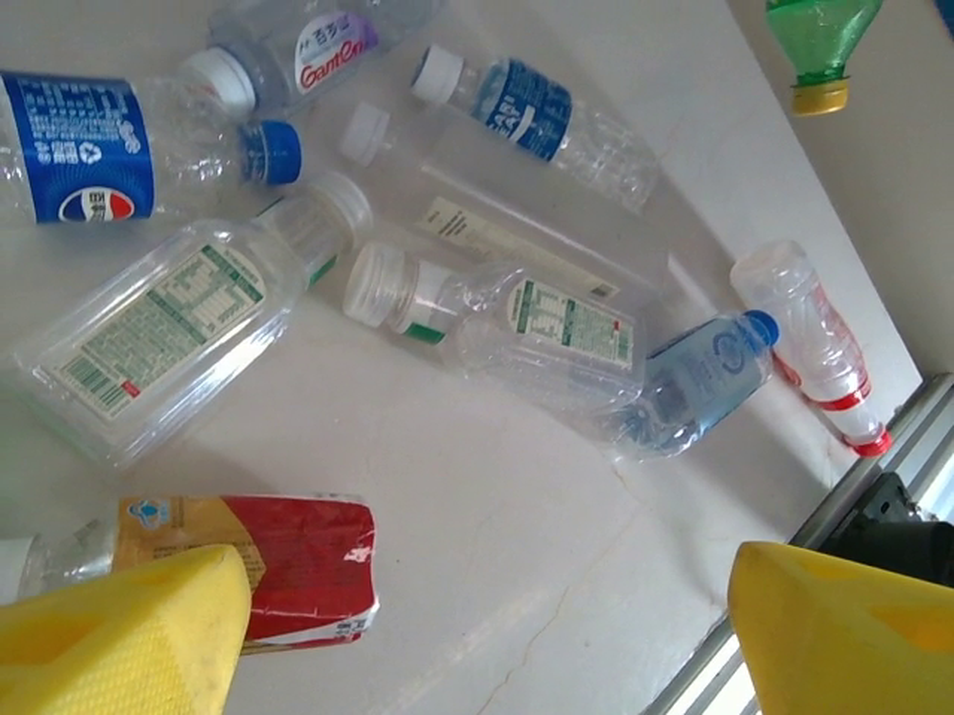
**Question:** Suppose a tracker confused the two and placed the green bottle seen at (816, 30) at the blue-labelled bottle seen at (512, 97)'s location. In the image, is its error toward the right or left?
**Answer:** left

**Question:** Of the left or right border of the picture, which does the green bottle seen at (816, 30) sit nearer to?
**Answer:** right

